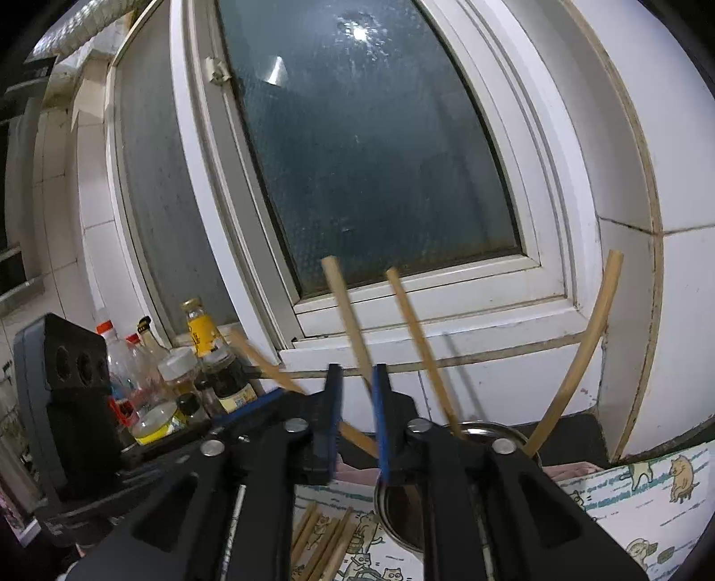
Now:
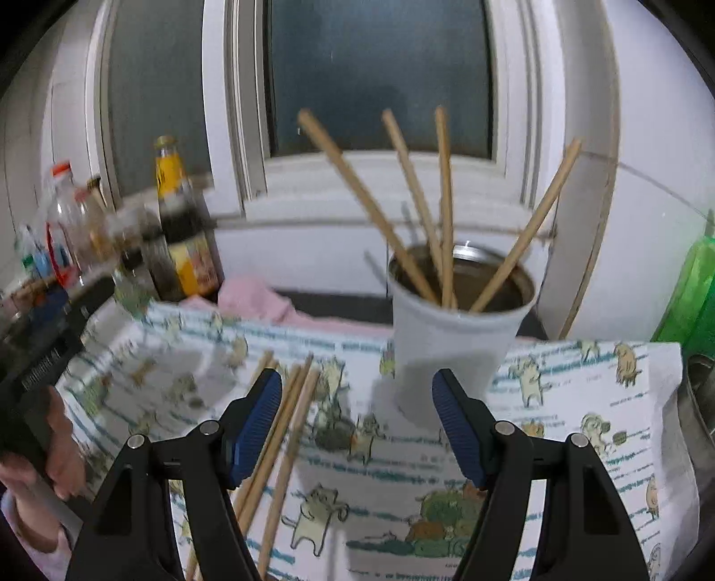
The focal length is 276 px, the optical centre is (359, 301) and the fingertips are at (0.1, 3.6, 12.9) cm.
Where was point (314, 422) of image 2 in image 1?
[345, 571]
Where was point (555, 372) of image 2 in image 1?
[601, 506]
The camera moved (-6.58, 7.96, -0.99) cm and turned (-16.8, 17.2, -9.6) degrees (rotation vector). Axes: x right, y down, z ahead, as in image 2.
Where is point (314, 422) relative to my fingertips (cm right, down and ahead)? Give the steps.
In image 1: (345, 571)
Lens distortion: too large to triangulate
Estimated depth ≈ 21.3 cm
Right of the camera ≈ -3.7 cm
Down from the camera ≈ 10.1 cm
From the fingertips = (right, down, depth) − fingertips = (-3.7, 10.1, 21.3) − (0.1, 3.6, 12.9) = (-3.8, 6.5, 8.4) cm
Would closing now pinch that exact spot? no
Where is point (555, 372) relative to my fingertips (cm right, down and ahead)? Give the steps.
In image 1: (601, 506)
Lens distortion: too large to triangulate
Estimated depth ≈ 21.1 cm
Right of the camera ≈ 19.1 cm
Down from the camera ≈ 6.9 cm
From the fingertips = (right, down, depth) − fingertips = (19.1, 6.9, 21.1) − (0.1, 3.6, 12.9) = (19.0, 3.3, 8.2) cm
Would closing now pinch that exact spot? no
